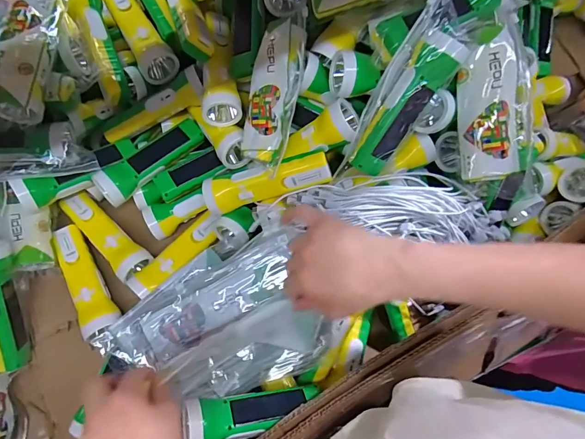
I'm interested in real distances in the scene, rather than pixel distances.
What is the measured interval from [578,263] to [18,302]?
59.4 centimetres

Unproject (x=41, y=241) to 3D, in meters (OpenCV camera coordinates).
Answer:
(-0.339, 0.030, 0.472)

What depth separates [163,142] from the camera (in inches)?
20.47

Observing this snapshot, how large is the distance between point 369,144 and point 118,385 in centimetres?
36.6

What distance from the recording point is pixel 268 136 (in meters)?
0.460

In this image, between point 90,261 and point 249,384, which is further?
point 90,261

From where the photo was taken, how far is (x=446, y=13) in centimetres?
38.2

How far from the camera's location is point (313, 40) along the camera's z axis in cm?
47.3

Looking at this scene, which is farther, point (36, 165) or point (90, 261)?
point (90, 261)

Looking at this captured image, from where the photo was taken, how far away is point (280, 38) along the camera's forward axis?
0.433 m

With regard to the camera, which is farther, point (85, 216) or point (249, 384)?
point (85, 216)

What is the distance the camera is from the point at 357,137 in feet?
1.466

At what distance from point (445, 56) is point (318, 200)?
8.00 inches

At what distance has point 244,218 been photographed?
50.6 cm

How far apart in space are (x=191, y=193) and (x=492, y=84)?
0.394 metres

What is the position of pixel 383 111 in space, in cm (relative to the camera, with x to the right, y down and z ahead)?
(10.3, -12.4, 43.4)

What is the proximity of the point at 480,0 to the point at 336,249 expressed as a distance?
0.354 meters

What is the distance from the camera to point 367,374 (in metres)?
0.411

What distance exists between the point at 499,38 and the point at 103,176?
1.628ft

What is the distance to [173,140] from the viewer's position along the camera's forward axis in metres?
0.526

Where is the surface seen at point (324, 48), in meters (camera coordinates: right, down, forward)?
(0.039, -0.213, 0.464)
